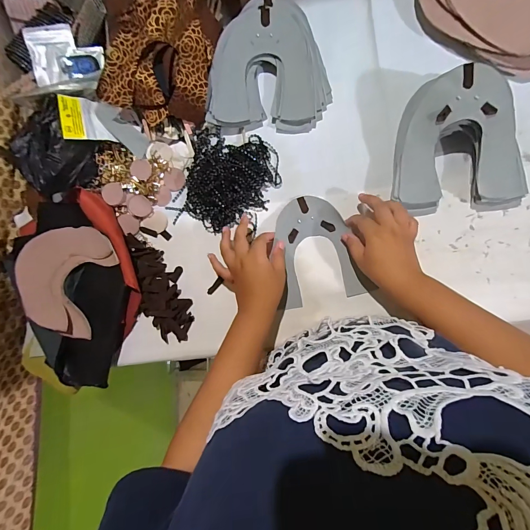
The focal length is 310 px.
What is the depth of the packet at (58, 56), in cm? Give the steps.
Opposite edges: (30, 56), (104, 56)
Actual span: about 11.9 cm
Span in the image = 104 - 30 = 74 px
Depth = focal length * actual span / span in the image = 310 * 11.9 / 74 = 49.9 cm
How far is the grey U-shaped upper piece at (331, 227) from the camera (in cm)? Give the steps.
Opposite edges: (326, 201), (346, 296)
Actual span: about 14.4 cm
Span in the image = sqrt((346 - 326)^2 + (296 - 201)^2) = 97 px
Depth = focal length * actual span / span in the image = 310 * 14.4 / 97 = 46.0 cm
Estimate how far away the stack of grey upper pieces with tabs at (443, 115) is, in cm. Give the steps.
Opposite edges: (477, 63), (477, 211)
Actual span: about 19.5 cm
Span in the image = 211 - 63 = 148 px
Depth = focal length * actual span / span in the image = 310 * 19.5 / 148 = 40.8 cm
